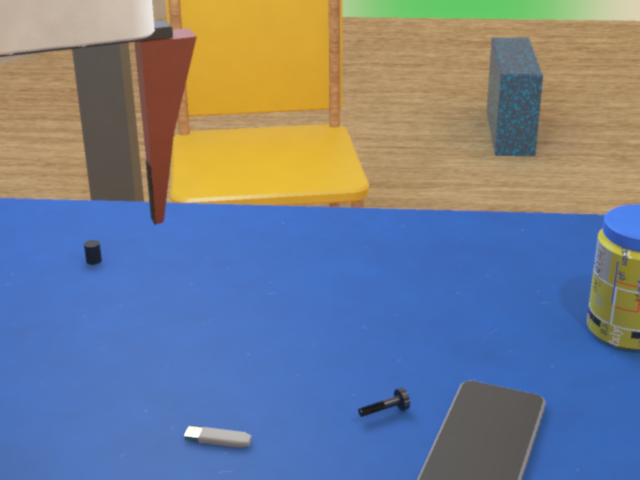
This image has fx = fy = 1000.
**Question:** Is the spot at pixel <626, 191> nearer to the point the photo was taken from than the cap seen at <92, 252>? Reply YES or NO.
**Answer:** NO.

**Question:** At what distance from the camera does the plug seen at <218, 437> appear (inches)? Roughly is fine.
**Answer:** The depth is 32 inches.

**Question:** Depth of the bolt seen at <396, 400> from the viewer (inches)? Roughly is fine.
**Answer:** I'd estimate 33 inches.

